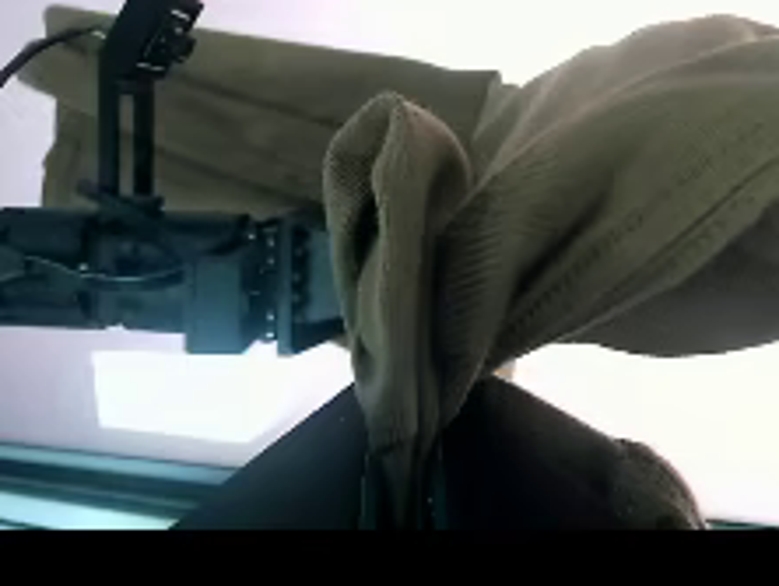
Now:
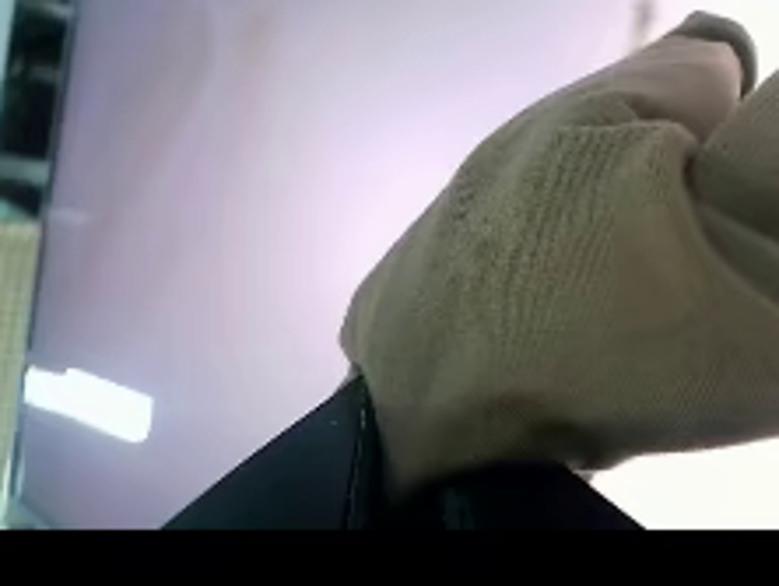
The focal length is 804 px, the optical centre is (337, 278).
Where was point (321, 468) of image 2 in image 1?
on the gripper
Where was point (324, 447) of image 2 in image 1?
on the gripper
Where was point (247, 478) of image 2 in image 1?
on the gripper
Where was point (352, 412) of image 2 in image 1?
on the gripper
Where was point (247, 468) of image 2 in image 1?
on the gripper
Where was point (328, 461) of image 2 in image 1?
on the gripper
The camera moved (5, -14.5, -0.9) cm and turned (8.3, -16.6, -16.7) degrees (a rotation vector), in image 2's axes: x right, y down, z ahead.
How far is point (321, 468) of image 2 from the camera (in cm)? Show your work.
Same point in image 1: it moves with the camera, so can't triangulate
Estimated depth ≈ 11.8 cm
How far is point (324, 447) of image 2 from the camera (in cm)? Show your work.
Same point in image 1: it moves with the camera, so can't triangulate
Estimated depth ≈ 12.6 cm
